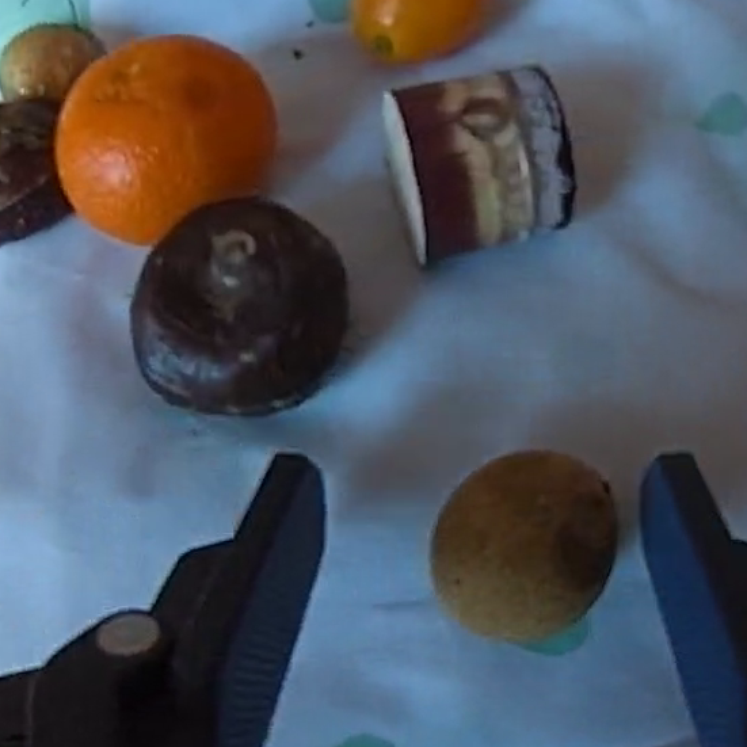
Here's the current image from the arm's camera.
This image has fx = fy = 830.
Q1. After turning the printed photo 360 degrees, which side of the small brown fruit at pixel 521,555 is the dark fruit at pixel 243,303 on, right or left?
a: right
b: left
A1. b

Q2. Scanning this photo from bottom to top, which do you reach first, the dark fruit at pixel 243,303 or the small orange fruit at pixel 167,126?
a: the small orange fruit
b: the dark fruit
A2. b

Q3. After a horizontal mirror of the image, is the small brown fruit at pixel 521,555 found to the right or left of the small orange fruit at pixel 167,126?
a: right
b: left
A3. b

